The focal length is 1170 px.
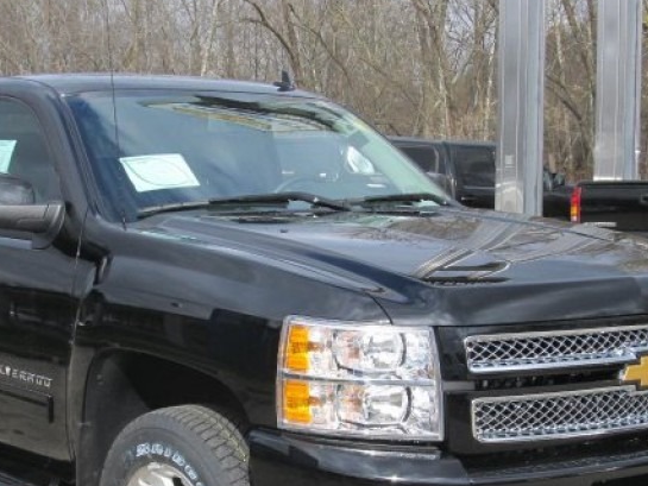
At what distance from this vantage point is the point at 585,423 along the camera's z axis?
333 cm

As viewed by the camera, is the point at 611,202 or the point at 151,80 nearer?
the point at 151,80

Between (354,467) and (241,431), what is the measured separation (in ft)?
1.55

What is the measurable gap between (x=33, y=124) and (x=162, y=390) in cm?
128

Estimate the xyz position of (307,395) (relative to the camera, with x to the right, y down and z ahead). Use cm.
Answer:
(-4, 41, 316)

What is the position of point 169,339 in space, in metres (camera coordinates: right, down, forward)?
(-0.47, 0.29, 3.53)

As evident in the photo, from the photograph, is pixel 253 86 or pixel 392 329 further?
pixel 253 86

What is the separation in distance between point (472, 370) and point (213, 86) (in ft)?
7.66

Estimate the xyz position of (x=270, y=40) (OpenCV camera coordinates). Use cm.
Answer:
(-137, -508, 3002)

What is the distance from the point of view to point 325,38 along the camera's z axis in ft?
100

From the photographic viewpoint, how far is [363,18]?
3050 cm

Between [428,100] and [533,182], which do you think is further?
[428,100]

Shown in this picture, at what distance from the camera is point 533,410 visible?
3.24 meters

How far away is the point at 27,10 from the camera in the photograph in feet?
91.3

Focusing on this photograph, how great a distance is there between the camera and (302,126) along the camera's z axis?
501 cm

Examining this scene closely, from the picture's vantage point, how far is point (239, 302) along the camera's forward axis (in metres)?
3.36

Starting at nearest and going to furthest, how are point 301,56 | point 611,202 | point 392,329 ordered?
point 392,329
point 611,202
point 301,56

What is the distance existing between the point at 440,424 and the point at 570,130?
1212 inches

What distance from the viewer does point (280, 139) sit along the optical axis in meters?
4.81

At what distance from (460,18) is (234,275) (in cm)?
2768

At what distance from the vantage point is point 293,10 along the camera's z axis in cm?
2981

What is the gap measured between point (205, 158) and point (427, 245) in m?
1.09

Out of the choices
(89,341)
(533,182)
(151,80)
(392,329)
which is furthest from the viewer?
(533,182)
